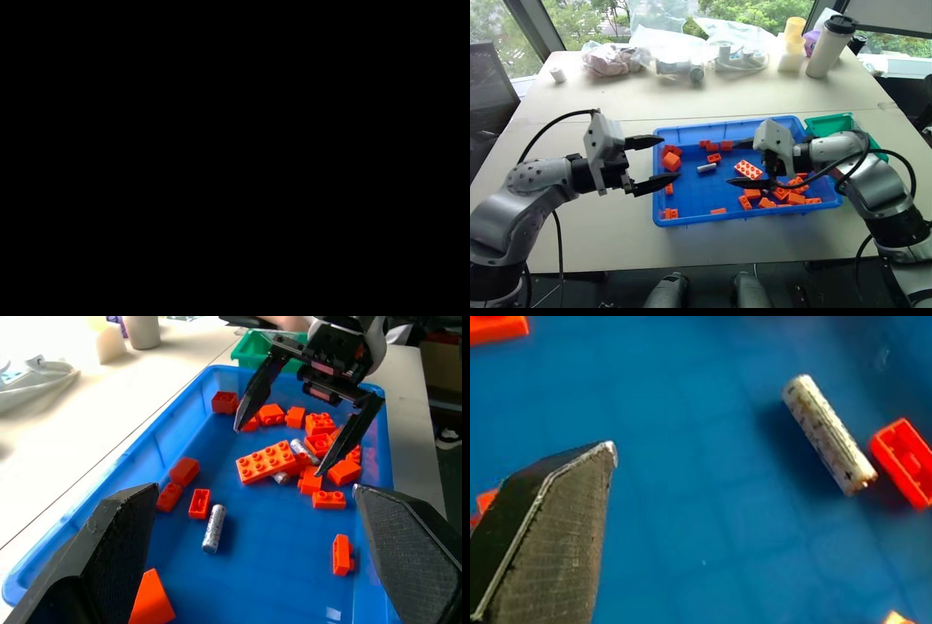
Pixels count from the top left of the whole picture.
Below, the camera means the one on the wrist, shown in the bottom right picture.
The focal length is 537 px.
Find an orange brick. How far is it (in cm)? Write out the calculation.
Position in the image: (913, 461)
Edge pixels: (891, 480), (930, 449)
Apparent span = sqrt((930 - 891)^2 + (480 - 449)^2) = 50 px
Real span: about 1.7 cm
Distance = focal length * real span / apparent span = 537 * 1.7 / 50 = 18.3 cm
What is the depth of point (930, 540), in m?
0.178
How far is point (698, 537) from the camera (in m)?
0.168
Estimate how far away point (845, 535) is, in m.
0.176
